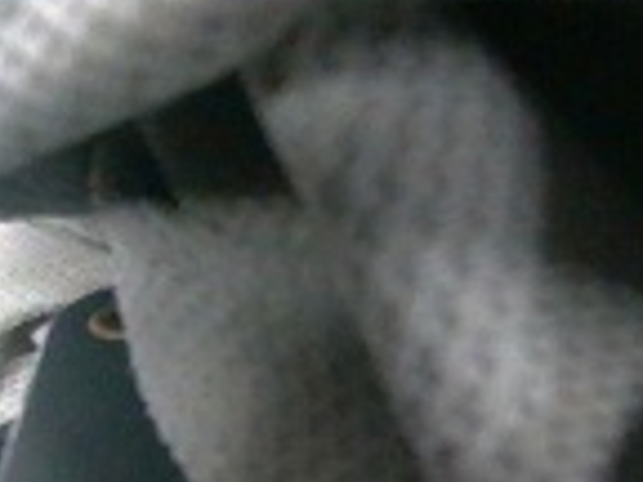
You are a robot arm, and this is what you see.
Operator: Estimate depth: the spot at pixel [64, 118].
Robot: 6.5 centimeters
Operator: Estimate depth: the spot at pixel [292, 301].
Robot: 6.5 centimeters
Operator: Estimate depth: the spot at pixel [368, 104].
Robot: 5.6 centimeters
Operator: Estimate depth: the spot at pixel [185, 274].
Robot: 7.0 centimeters
Operator: Estimate depth: the spot at pixel [279, 261].
Robot: 6.5 centimeters
Operator: Estimate depth: the spot at pixel [319, 345].
Robot: 6.5 centimeters
Operator: How far into the scene is the spot at pixel [180, 408], counting from the camera?
Robot: 7.3 centimeters
Operator: What's the spatial distance between the spot at pixel [279, 261] and the spot at pixel [185, 274]?
Robot: 0.8 centimeters
